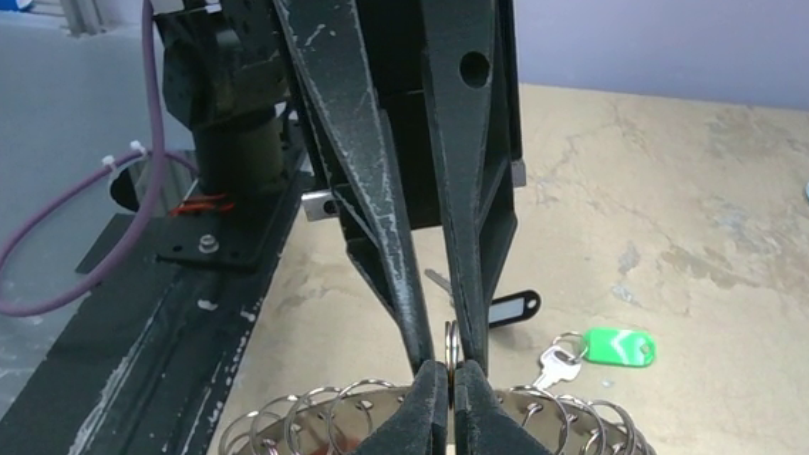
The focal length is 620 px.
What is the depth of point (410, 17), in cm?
16.4
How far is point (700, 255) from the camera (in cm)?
48.0
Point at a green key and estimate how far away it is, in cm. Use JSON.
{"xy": [613, 346], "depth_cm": 39.6}
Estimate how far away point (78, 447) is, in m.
0.318
